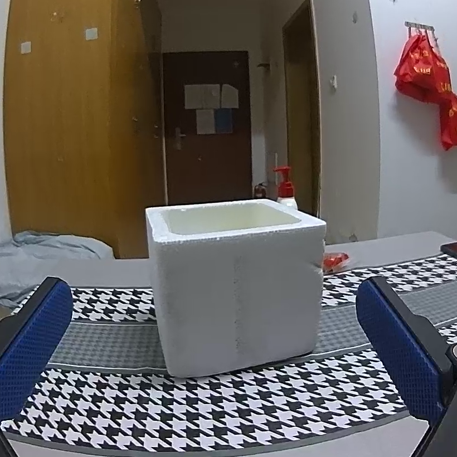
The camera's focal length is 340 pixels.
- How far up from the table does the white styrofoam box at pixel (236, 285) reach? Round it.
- ~16cm.
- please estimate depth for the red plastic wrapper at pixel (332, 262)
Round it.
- ~60cm.
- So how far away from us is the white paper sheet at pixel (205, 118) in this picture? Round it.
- ~407cm.
